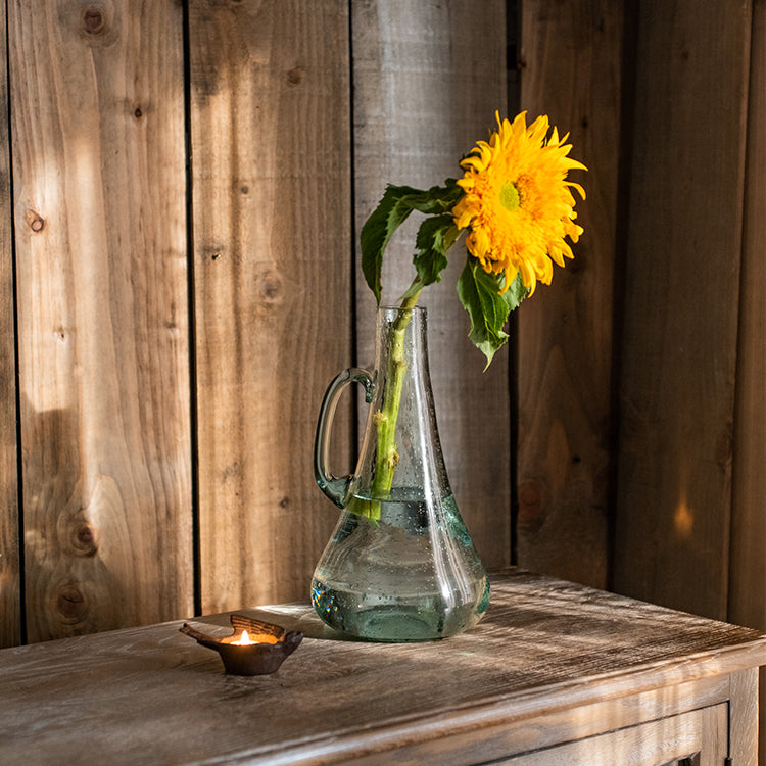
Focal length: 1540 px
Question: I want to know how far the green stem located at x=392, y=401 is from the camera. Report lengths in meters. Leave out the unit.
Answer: 1.36

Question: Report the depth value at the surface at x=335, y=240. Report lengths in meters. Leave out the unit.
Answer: 1.59

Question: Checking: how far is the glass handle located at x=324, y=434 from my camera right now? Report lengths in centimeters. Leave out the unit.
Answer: 140

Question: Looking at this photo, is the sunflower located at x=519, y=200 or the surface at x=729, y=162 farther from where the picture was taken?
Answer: surface at x=729, y=162

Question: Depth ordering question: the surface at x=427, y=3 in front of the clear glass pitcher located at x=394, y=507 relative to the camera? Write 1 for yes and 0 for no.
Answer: 0

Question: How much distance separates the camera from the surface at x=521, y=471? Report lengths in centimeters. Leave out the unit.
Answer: 175

